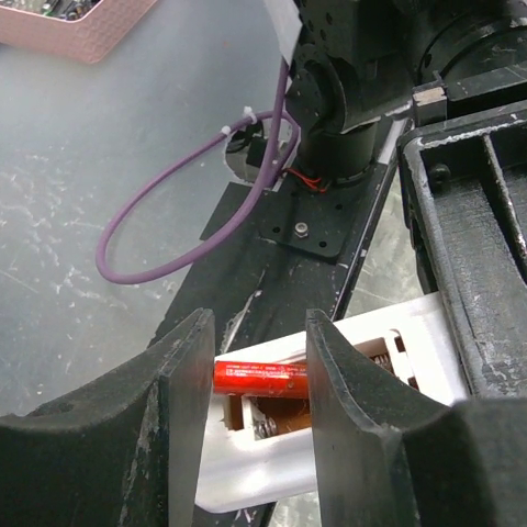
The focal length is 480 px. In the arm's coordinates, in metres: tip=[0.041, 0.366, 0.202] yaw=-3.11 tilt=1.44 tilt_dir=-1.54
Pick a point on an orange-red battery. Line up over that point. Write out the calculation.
Orange-red battery: pixel (253, 379)
Where the gripper would land: (261, 337)
Offset right in the image ≈ -0.002 m
Offset up in the image ≈ -0.018 m
Image right, in the arm's axes = (cos(yaw), sin(yaw)) = (cos(-3.11), sin(-3.11)) = (-1.000, -0.032)
Image up, in the arm's axes = (-sin(yaw), cos(yaw)) = (0.032, -1.000)
Move = offset right · image right + offset up · image up = -0.002 · (-1.000, -0.032) + (-0.018) · (0.032, -1.000) = (0.001, 0.018) m
New position = tip + move = (0.041, 0.366) + (0.001, 0.018) = (0.042, 0.384) m
Distance to move = √(0.001² + 0.018²) = 0.018 m
Lined up to begin with (within 0.02 m)? 0.018 < 0.02, so yes
